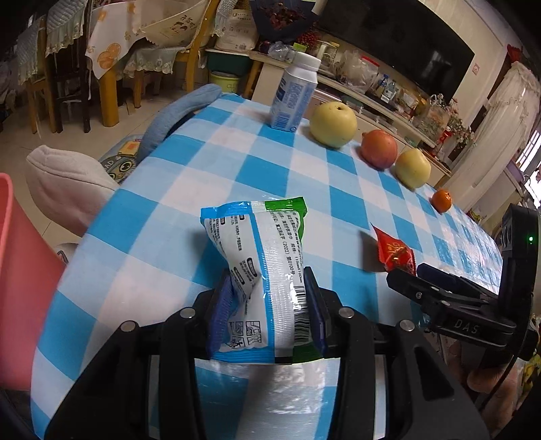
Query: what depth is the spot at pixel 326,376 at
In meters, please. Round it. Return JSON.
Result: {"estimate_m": 0.12}
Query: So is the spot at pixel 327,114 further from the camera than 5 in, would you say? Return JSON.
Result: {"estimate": true}
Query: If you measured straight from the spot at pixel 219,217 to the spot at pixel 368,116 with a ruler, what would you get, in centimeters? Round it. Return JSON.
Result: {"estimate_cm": 143}
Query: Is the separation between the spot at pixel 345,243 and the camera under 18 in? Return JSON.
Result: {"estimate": true}
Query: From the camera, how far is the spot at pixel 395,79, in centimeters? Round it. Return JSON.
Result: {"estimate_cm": 106}
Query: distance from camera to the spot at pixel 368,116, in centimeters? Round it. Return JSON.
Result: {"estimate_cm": 115}
